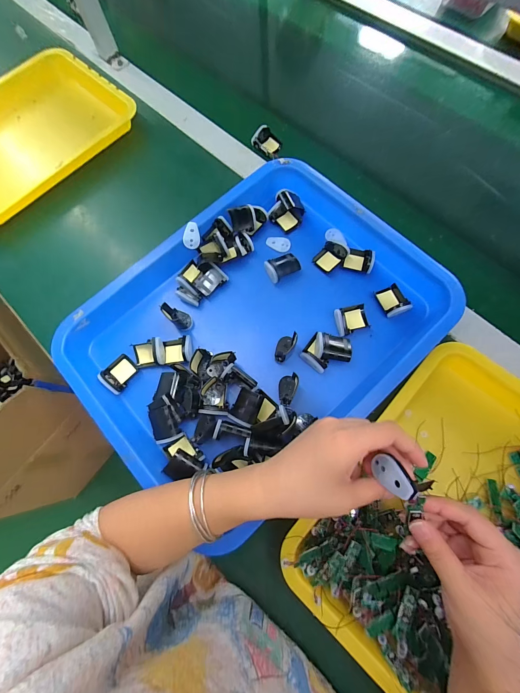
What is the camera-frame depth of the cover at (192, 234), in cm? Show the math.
Edges: (191, 221), (191, 250)
Real size across the line of sight ~ 4.0 cm
Size in the image = 250 - 221 = 29 px
Focal length ~ 290 px
Depth = focal length * real size / size in the image = 290 * 4.0 / 29 = 40.0 cm
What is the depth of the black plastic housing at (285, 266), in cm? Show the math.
Edges: (267, 274), (297, 258)
Real size across the line of sight ~ 4.7 cm
Size in the image = sqrt((297 - 267)**2 + (274 - 258)**2) = 34 px
Depth = focal length * real size / size in the image = 290 * 4.7 / 34 = 40.1 cm
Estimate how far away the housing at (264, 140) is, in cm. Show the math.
Edges: (254, 132), (278, 155)
Real size across the line of sight ~ 5.5 cm
Size in the image = sqrt((278 - 254)**2 + (155 - 132)**2) = 33 px
Depth = focal length * real size / size in the image = 290 * 5.5 / 33 = 48.3 cm
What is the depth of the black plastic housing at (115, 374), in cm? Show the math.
Edges: (106, 387), (132, 360)
Real size across the line of sight ~ 4.9 cm
Size in the image = sqrt((132 - 106)**2 + (387 - 360)**2) = 37 px
Depth = focal length * real size / size in the image = 290 * 4.9 / 37 = 38.4 cm
